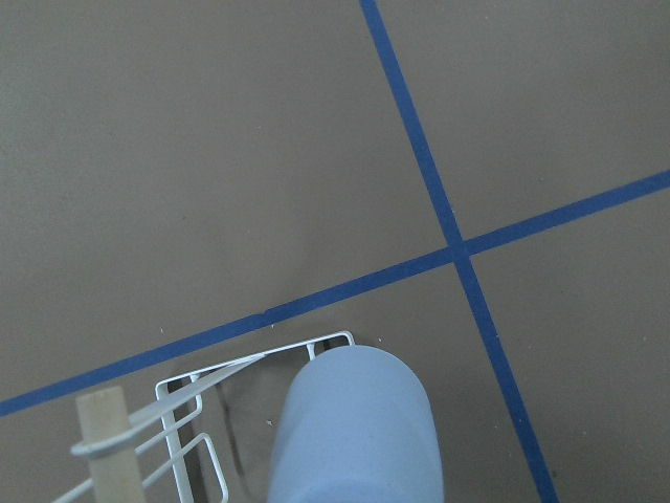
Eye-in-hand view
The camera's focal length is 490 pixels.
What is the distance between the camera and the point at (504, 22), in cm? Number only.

31.7

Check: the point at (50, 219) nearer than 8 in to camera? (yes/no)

No

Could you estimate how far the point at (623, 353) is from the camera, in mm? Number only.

297

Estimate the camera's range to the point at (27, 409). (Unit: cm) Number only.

34.4

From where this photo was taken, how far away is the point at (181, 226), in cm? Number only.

33.7

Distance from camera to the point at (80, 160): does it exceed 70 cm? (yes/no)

No

